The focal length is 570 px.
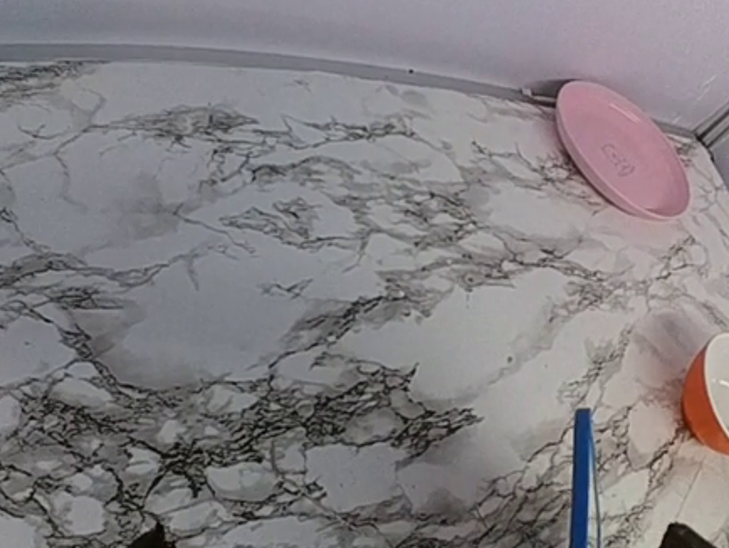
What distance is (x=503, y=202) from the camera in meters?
0.49

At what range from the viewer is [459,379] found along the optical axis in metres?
0.38

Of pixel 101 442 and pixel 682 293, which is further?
pixel 682 293

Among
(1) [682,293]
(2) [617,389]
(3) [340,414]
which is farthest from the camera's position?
(1) [682,293]

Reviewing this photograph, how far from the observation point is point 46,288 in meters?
0.31

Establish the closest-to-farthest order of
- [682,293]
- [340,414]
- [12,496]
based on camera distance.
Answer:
[12,496] < [340,414] < [682,293]

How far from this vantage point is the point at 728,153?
76.8 cm

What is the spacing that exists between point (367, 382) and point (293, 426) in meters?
0.06

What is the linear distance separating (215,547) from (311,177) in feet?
0.88

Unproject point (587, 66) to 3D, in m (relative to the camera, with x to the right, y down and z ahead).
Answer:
(0.262, -0.248, 0.608)

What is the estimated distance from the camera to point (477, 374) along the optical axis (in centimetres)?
38.8

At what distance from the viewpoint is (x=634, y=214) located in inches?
21.58

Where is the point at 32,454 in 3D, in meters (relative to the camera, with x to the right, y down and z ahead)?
(-0.180, 0.096, 0.261)

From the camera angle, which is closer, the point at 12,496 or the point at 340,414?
the point at 12,496

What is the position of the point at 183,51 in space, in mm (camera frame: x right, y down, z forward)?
(-157, -189, 446)

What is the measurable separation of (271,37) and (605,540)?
49.9cm

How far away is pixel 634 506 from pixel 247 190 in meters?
0.38

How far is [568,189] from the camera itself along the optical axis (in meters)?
0.54

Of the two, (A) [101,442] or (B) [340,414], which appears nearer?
(A) [101,442]

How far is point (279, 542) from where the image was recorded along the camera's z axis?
0.943 feet

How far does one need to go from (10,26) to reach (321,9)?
10.75 inches

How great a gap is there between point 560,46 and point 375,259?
1.178ft

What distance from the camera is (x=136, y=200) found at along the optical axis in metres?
0.36
